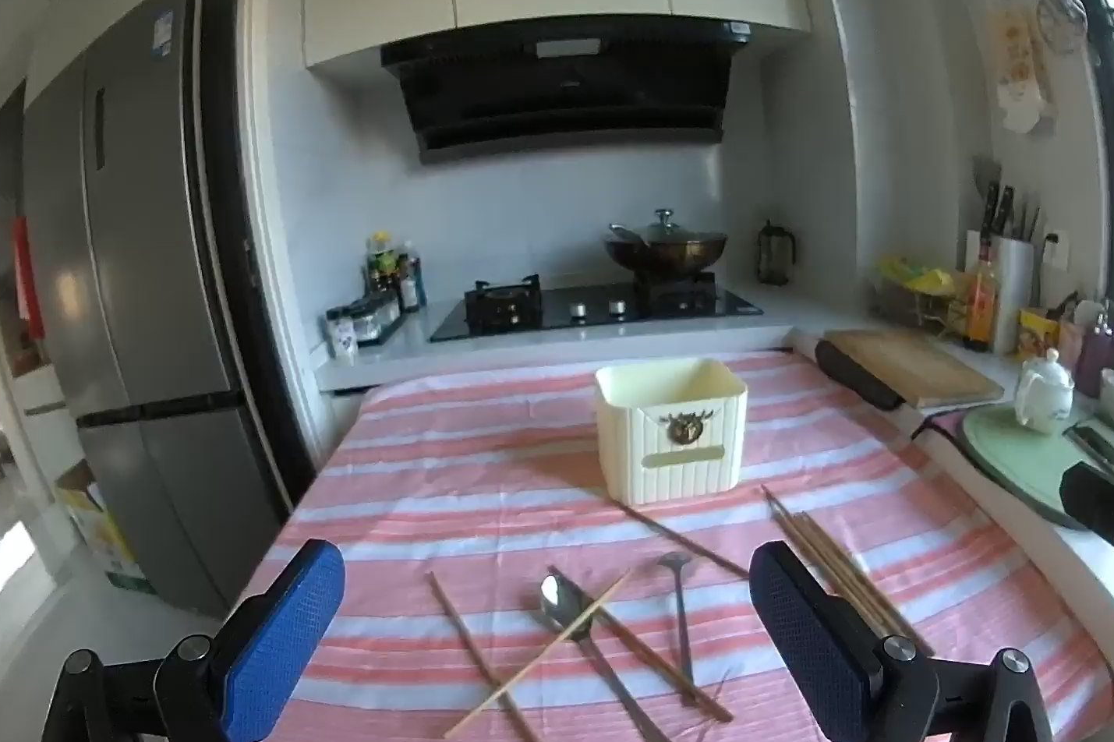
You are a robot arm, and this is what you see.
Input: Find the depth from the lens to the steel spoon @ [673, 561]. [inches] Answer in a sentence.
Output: The z-distance from the camera to the steel spoon @ [673, 561] is 18 in.
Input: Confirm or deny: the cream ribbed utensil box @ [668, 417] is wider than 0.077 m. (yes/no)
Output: yes
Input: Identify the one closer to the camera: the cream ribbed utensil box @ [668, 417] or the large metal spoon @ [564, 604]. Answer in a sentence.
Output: Out of the cream ribbed utensil box @ [668, 417] and the large metal spoon @ [564, 604], closest to the camera is the large metal spoon.
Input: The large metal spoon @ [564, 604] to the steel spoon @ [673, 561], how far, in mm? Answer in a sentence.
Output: Measured in 3D, the distance from the large metal spoon @ [564, 604] to the steel spoon @ [673, 561] is 121 mm.
